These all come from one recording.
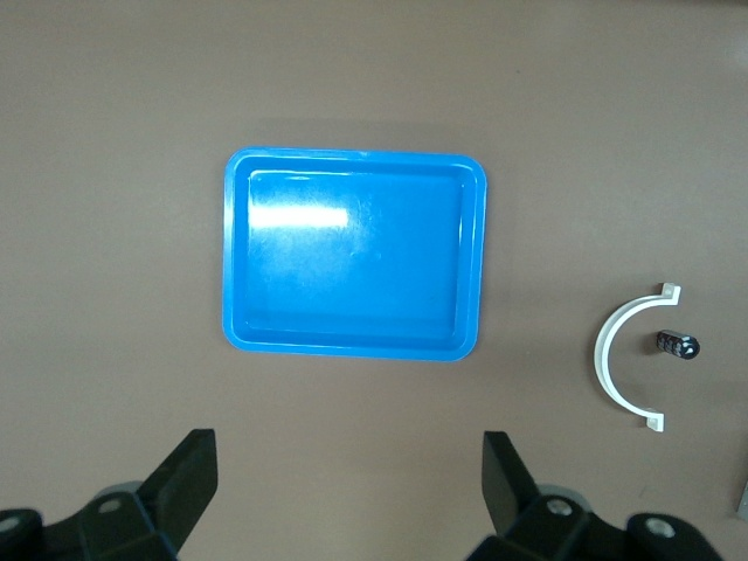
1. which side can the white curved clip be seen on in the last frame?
right
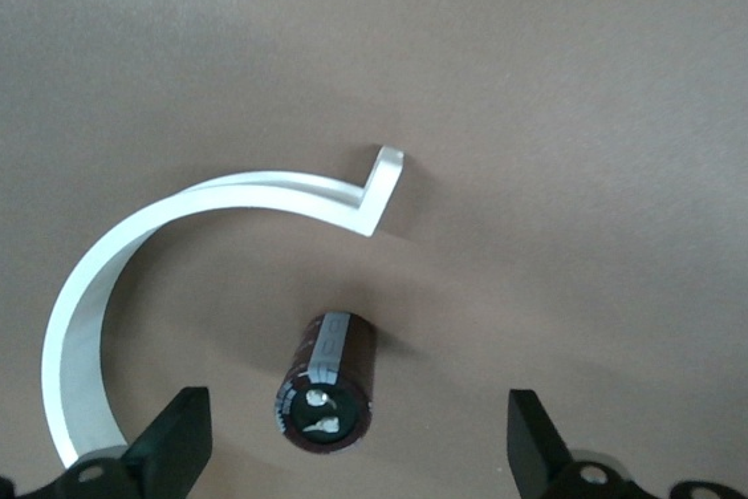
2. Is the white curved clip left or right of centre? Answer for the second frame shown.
left
